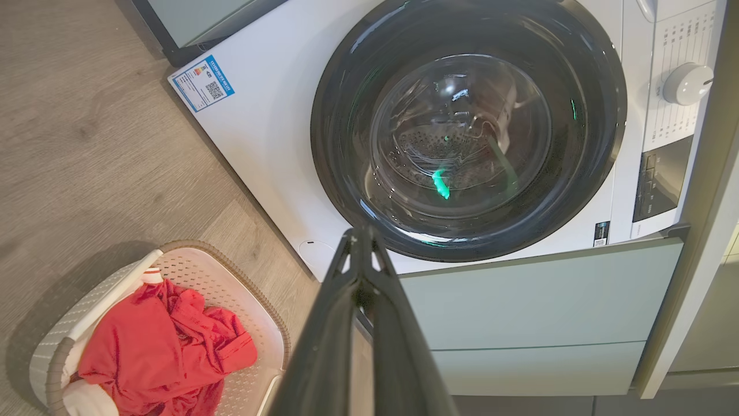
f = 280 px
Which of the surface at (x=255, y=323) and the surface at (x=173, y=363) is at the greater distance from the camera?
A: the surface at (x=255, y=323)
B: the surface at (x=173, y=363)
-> A
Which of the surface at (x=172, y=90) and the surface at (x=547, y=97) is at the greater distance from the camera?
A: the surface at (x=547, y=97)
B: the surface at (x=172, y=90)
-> B
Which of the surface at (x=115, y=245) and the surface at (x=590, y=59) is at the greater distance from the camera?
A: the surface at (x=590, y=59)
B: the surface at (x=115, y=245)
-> B
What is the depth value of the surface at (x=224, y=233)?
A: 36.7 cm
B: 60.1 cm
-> B
